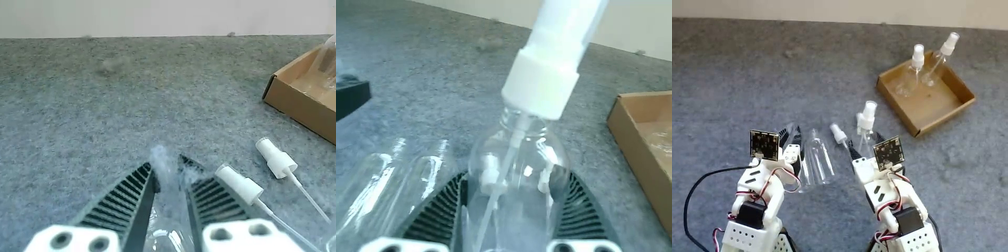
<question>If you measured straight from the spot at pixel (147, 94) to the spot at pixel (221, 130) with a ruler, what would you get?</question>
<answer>roughly 0.108 m</answer>
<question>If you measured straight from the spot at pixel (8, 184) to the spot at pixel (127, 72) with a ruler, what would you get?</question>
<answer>roughly 0.206 m</answer>
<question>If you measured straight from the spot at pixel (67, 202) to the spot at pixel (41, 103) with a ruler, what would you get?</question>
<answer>roughly 0.143 m</answer>
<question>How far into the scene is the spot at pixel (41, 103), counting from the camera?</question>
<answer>That's 0.292 m.</answer>
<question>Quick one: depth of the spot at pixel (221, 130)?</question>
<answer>0.280 m from the camera.</answer>
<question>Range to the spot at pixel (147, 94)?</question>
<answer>0.318 m or so.</answer>
